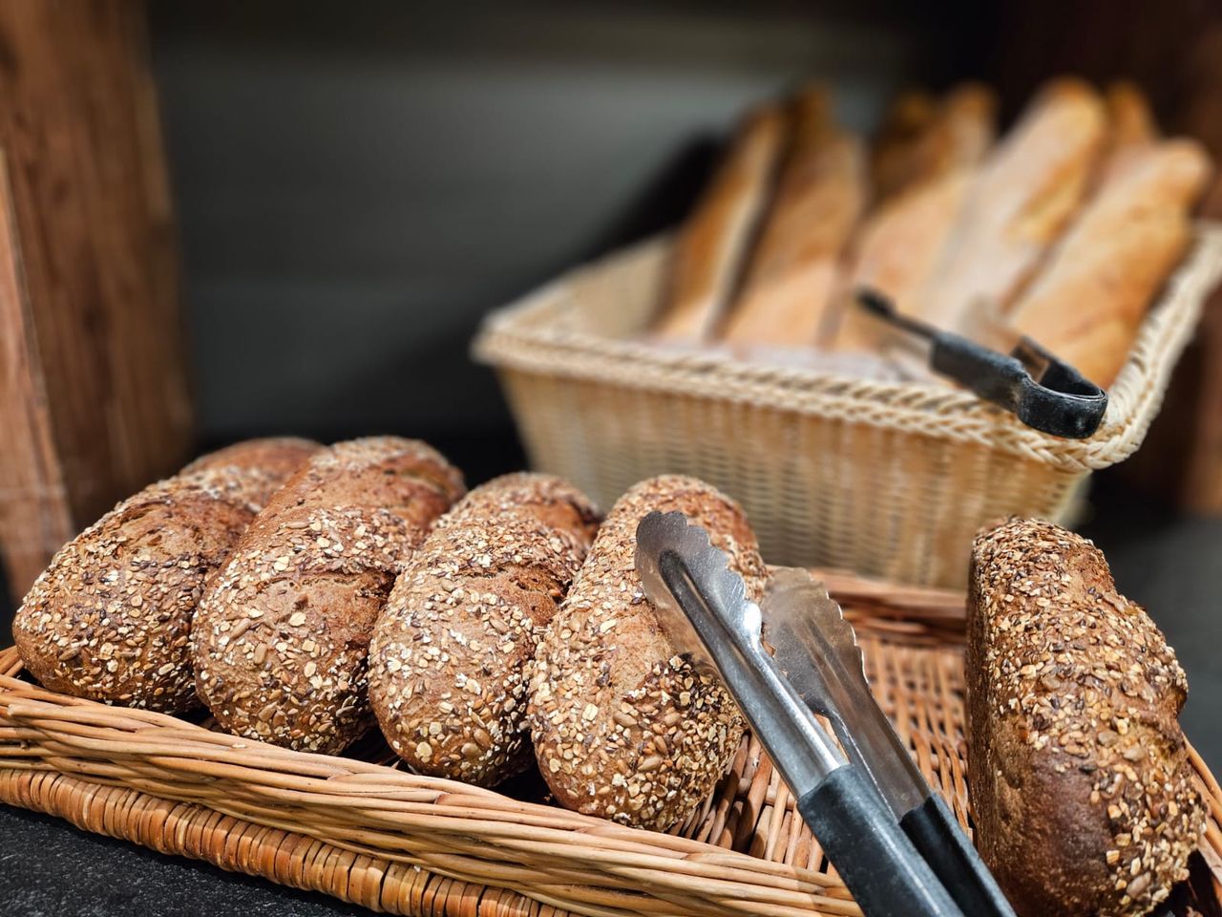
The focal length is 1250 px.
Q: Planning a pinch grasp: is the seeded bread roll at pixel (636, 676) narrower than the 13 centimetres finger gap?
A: Yep.
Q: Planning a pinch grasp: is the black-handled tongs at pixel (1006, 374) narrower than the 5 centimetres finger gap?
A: Yep.
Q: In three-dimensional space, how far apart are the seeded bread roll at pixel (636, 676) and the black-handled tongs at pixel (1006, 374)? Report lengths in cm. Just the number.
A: 26.1
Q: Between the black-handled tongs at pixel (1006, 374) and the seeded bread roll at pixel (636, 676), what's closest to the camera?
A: seeded bread roll
